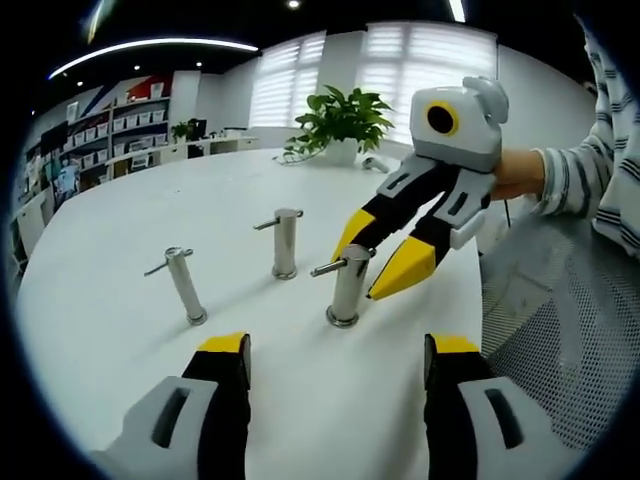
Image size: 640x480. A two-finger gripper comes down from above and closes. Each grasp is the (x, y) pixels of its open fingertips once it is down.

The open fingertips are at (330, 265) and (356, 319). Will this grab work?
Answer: Yes

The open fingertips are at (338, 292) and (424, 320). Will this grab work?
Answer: No

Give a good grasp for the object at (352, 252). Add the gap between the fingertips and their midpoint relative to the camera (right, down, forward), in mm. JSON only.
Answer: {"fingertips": [[301, 275], [382, 312]], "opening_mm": 64, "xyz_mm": [4, 34, 144]}

